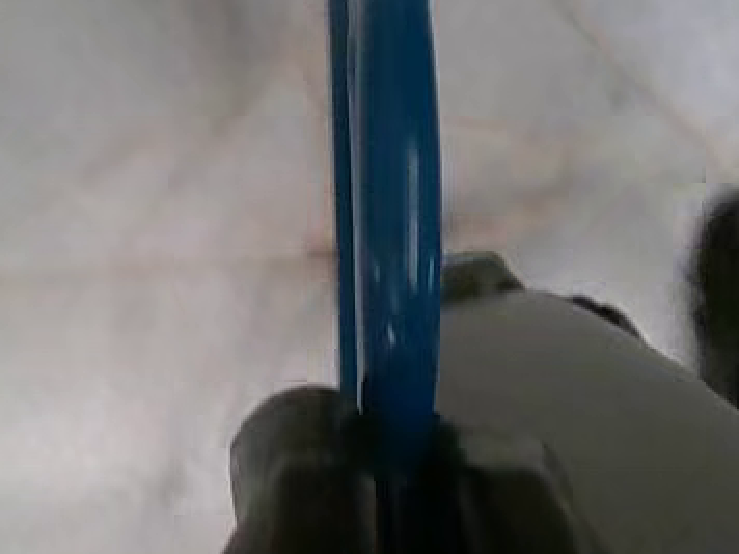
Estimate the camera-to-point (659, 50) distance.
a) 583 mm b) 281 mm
a) 583 mm
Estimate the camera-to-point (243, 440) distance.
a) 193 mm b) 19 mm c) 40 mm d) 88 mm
d) 88 mm
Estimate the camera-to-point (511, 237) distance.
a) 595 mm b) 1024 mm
a) 595 mm
